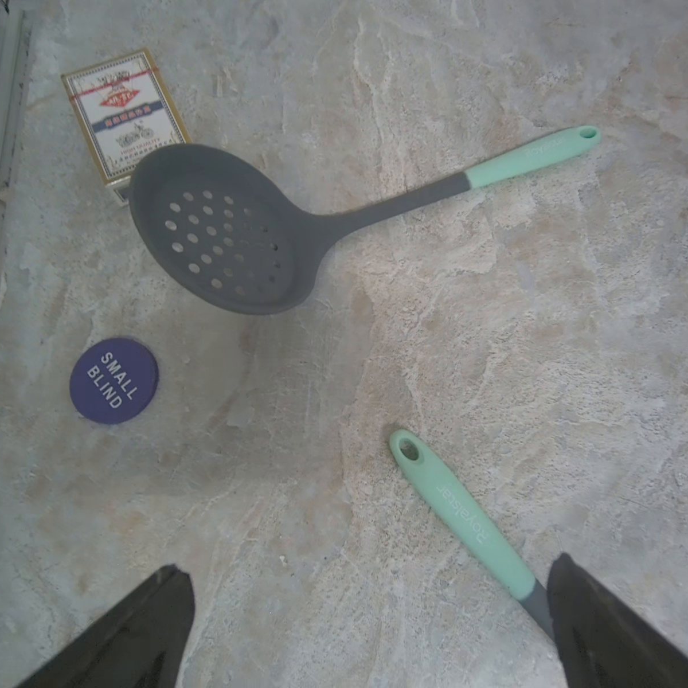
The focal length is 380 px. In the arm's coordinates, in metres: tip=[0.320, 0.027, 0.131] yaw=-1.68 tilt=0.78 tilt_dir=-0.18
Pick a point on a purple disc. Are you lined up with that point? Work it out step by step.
Purple disc: pixel (114, 376)
Going straight down, the gripper lands at: (357, 530)
Error right in the picture ≈ -0.139 m
Error up in the picture ≈ 0.077 m
Picture right, in the arm's axes = (cos(yaw), sin(yaw)) = (cos(-1.68), sin(-1.68)) = (-0.109, -0.994)
Picture up, in the arm's axes = (-sin(yaw), cos(yaw)) = (0.994, -0.109)
Move = error right * picture right + error up * picture up = -0.139 * (-0.109, -0.994) + 0.077 * (0.994, -0.109) = (0.092, 0.130) m
Goal = tip + move = (0.320, 0.027) + (0.092, 0.130) = (0.412, 0.157) m
Length of the move = sqrt(0.092^2 + 0.130^2) = 0.159 m
Lined up (within 0.02 m)? 0.159 >= 0.02, so no
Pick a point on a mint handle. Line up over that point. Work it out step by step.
Mint handle: pixel (566, 144)
Going straight down, the gripper lands at: (357, 530)
Error right in the picture ≈ 0.146 m
Error up in the picture ≈ 0.239 m
Picture right, in the arm's axes = (cos(yaw), sin(yaw)) = (cos(-1.68), sin(-1.68)) = (-0.109, -0.994)
Picture up, in the arm's axes = (-sin(yaw), cos(yaw)) = (0.994, -0.109)
Move = error right * picture right + error up * picture up = 0.146 * (-0.109, -0.994) + 0.239 * (0.994, -0.109) = (0.222, -0.171) m
Goal = tip + move = (0.320, 0.027) + (0.222, -0.171) = (0.542, -0.144) m
Length of the move = sqrt(0.222^2 + (-0.171)^2) = 0.280 m
Lined up before the move (within 0.02 m)? 0.280 >= 0.02, so no
